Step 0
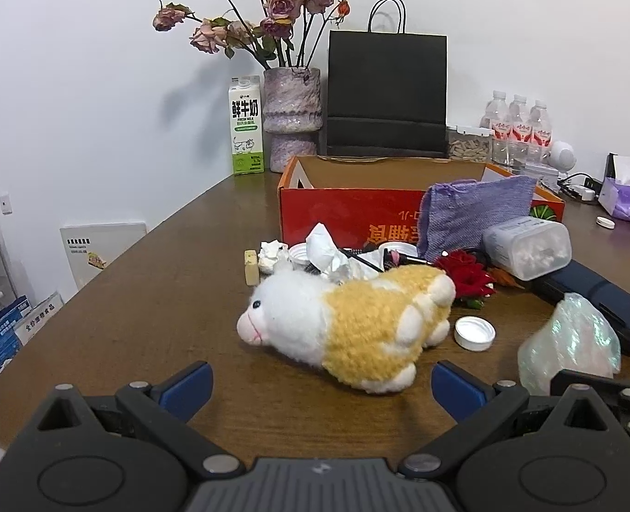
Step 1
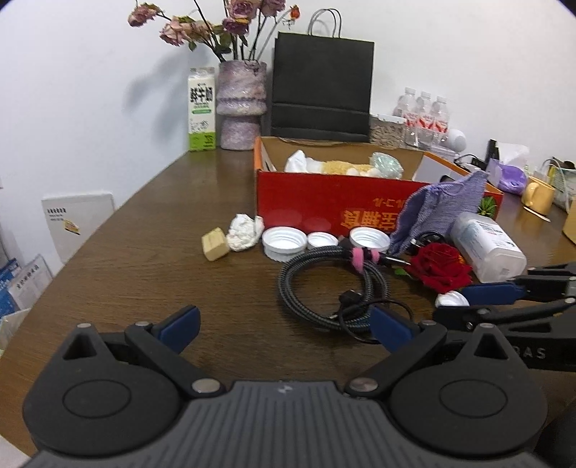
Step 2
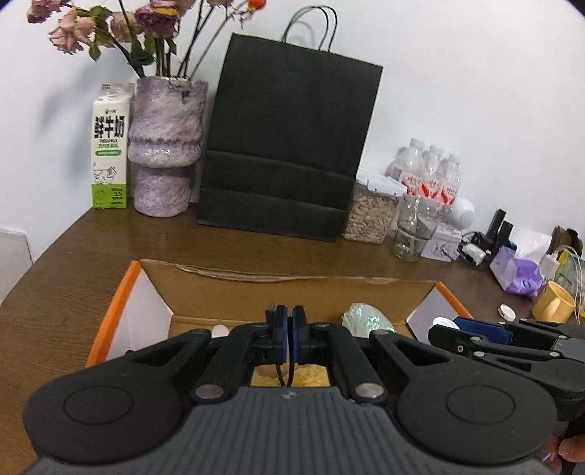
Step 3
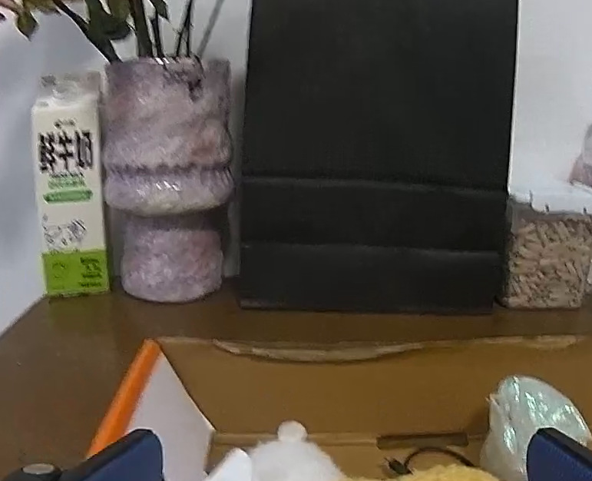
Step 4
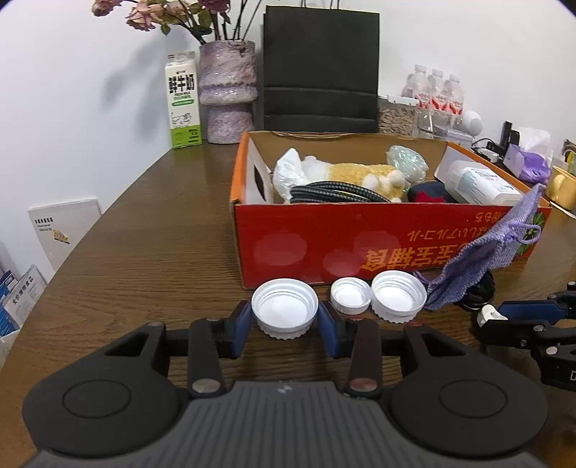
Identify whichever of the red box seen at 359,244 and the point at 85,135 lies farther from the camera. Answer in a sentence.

Between the point at 85,135 and the red box seen at 359,244, the one that lies farther from the camera is the point at 85,135.

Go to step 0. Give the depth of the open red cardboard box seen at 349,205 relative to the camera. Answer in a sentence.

The scene depth at the open red cardboard box seen at 349,205 is 0.330 metres.

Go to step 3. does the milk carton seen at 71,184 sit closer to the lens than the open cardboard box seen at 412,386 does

no

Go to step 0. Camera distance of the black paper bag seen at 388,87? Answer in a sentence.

From where the picture was taken, the black paper bag seen at 388,87 is about 0.652 metres away.

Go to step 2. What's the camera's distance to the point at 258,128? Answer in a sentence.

The photo places the point at 258,128 at a depth of 0.398 metres.

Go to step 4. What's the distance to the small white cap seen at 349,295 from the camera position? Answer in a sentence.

The small white cap seen at 349,295 sits 0.181 metres from the camera.

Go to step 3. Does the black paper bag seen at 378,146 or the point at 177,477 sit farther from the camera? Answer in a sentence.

Of the black paper bag seen at 378,146 and the point at 177,477, the more remote from the camera is the black paper bag seen at 378,146.

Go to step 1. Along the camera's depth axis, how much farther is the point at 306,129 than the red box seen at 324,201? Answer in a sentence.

The range offset of the point at 306,129 beyond the red box seen at 324,201 is 0.390 metres.

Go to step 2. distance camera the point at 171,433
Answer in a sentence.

From the lens, the point at 171,433 is about 0.042 metres away.

